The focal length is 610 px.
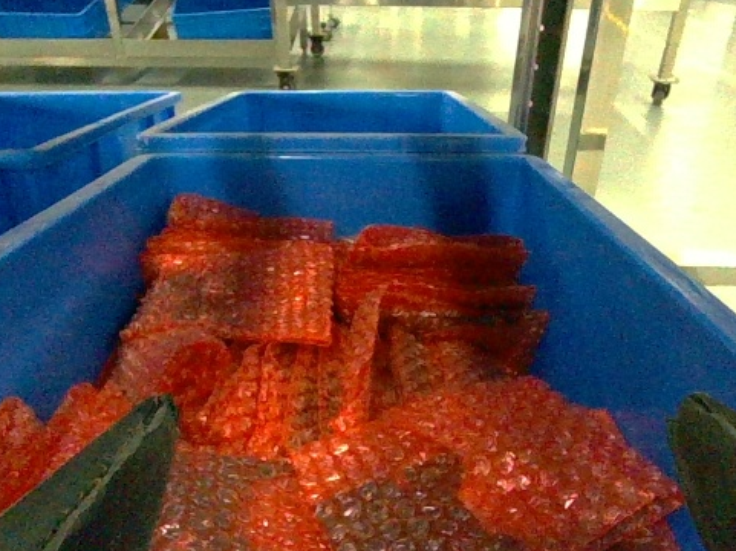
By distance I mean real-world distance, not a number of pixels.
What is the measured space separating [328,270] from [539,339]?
0.532 ft

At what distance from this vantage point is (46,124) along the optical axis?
37.57 inches

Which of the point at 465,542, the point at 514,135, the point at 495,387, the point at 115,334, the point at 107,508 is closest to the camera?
the point at 107,508

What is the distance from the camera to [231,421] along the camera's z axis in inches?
12.12

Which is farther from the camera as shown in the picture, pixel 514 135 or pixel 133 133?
pixel 133 133

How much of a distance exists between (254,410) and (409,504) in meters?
0.10

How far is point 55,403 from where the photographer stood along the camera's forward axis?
34.5 centimetres

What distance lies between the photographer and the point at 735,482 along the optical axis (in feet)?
0.28

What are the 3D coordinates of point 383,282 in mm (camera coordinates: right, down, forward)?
(11, 5, 438)

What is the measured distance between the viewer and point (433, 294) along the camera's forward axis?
44.1 cm

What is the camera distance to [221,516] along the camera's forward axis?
0.25m

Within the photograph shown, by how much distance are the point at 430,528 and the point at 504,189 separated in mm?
364

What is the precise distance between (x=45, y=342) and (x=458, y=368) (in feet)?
0.81

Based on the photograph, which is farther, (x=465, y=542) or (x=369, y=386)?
(x=369, y=386)

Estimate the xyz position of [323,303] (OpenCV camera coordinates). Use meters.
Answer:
(-0.030, 0.019, 0.407)

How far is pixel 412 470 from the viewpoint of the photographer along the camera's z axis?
10.47 inches

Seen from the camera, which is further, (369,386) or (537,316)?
(537,316)

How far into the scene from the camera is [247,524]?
0.25m

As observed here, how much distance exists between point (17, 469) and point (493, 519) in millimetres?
192

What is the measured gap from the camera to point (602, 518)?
0.24 m

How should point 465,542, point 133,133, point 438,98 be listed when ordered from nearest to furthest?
point 465,542 → point 133,133 → point 438,98

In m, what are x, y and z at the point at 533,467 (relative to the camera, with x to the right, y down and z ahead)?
(0.069, 0.080, 0.256)

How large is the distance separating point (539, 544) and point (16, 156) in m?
0.52
